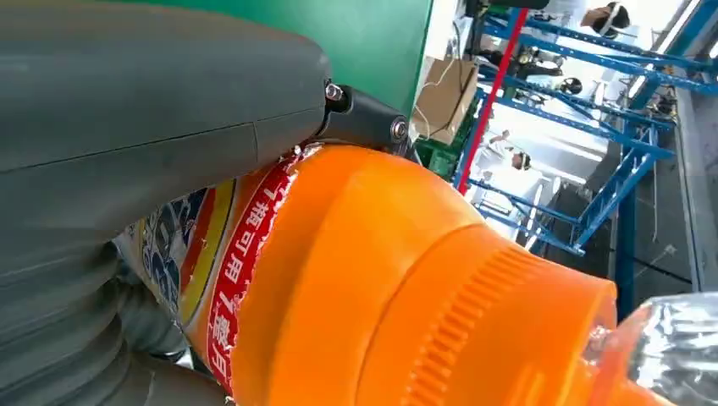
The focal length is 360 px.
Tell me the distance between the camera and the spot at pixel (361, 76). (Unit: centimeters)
~71.1 centimeters.
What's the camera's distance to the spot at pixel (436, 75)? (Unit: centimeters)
~106.6 centimeters.
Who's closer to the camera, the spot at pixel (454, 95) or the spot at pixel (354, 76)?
The spot at pixel (354, 76).
